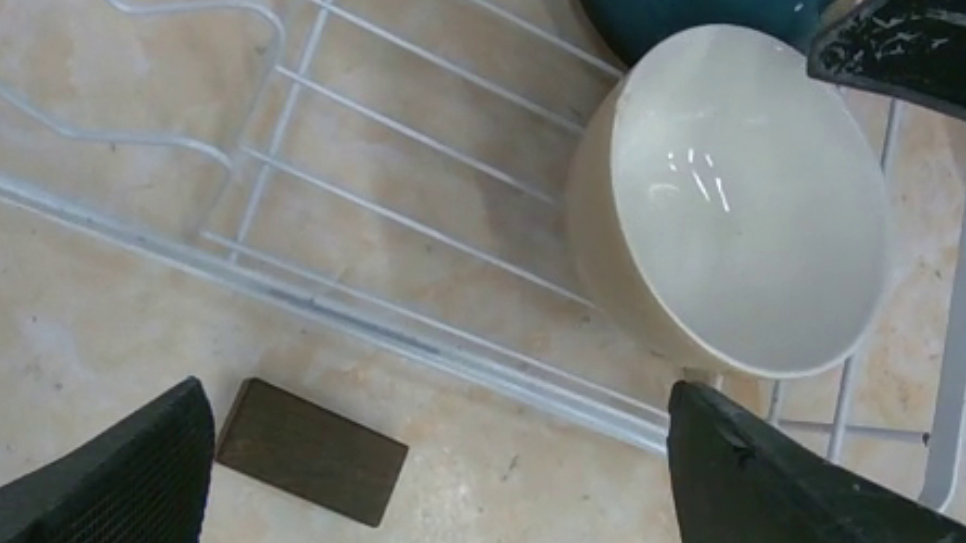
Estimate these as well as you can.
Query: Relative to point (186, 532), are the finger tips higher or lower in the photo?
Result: higher
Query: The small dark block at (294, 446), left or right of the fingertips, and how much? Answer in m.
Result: 0.048 m to the left
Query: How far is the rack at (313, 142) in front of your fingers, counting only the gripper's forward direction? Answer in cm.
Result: approx. 17.7 cm
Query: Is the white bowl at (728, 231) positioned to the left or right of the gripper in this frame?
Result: right
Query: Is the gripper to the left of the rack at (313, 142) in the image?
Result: no
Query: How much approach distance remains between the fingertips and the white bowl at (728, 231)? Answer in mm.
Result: approx. 147 mm
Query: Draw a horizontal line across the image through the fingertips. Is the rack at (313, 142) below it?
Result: no
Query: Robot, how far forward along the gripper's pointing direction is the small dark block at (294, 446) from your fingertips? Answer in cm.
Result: approx. 7.6 cm
